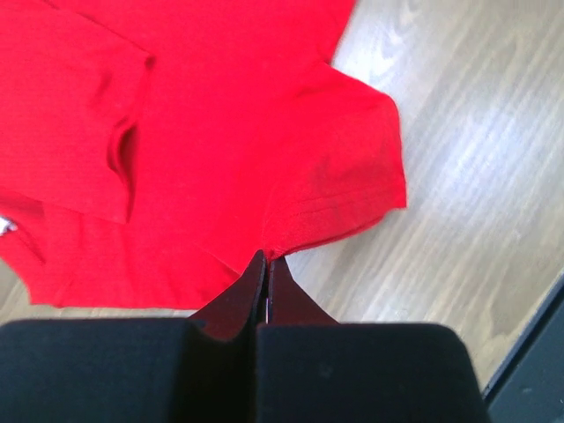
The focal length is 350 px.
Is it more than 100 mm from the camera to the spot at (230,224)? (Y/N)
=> Y
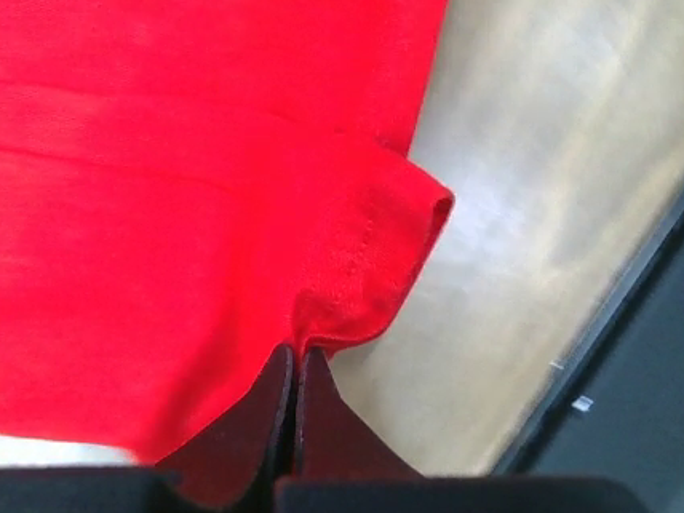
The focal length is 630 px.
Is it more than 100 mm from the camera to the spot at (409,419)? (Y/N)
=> Y
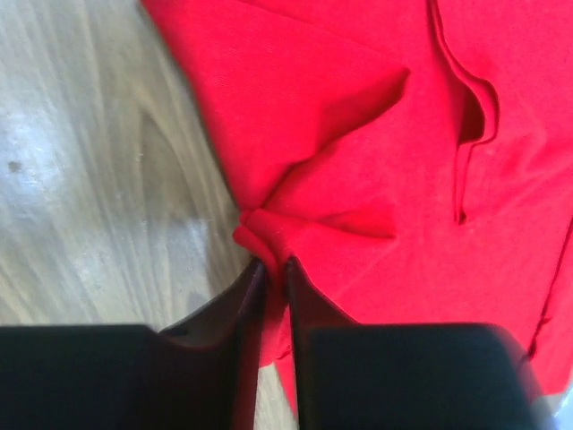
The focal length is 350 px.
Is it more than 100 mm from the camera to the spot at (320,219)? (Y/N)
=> Y
